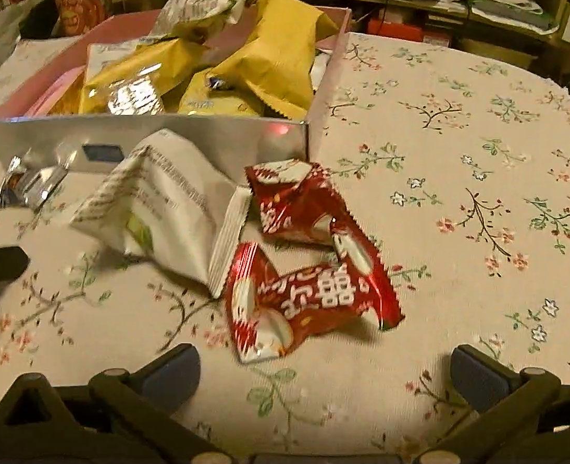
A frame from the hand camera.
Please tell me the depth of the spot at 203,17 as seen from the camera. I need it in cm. It's 22.7 cm away.
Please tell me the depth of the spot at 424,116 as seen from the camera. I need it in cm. It's 26.5 cm away.
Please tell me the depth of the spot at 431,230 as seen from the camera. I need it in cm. It's 19.4 cm away.
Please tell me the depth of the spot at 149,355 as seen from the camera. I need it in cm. It's 15.5 cm away.
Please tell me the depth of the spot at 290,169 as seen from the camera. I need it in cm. It's 18.3 cm away.
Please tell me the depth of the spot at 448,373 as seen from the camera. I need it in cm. It's 14.3 cm away.
